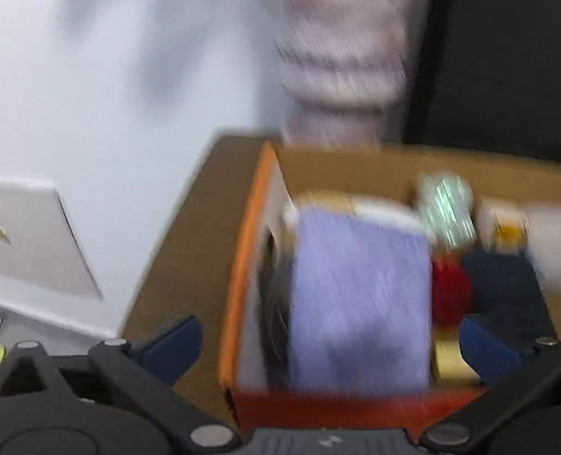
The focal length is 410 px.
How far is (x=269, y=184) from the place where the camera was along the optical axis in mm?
322

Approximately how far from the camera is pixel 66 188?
661mm

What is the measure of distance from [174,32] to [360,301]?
15.58 inches

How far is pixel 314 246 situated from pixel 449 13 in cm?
23.1

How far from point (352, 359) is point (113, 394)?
0.178 m

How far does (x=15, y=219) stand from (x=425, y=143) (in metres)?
0.806

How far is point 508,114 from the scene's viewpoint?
0.336 meters

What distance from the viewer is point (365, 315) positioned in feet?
0.802

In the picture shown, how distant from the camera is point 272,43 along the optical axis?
17.35 inches

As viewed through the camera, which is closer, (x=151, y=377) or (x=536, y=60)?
(x=151, y=377)

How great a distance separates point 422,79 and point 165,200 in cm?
44.1

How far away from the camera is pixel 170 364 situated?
116 millimetres

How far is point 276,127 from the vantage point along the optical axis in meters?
0.515

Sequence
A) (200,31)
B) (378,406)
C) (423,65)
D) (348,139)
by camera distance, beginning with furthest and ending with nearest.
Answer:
(200,31) > (348,139) > (423,65) > (378,406)

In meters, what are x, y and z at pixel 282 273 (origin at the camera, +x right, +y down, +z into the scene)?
(0.001, 0.029, 0.259)

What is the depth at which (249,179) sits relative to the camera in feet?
1.401

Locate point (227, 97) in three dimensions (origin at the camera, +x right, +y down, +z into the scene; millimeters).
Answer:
(-71, -165, 499)

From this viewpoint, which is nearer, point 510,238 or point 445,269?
point 445,269

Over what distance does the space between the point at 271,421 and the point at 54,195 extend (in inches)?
25.66

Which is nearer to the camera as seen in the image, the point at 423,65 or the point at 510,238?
the point at 510,238

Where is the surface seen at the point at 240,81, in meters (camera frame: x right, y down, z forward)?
(-0.053, -0.180, 0.481)

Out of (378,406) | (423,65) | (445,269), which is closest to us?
(378,406)

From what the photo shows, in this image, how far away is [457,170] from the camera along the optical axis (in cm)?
33.8
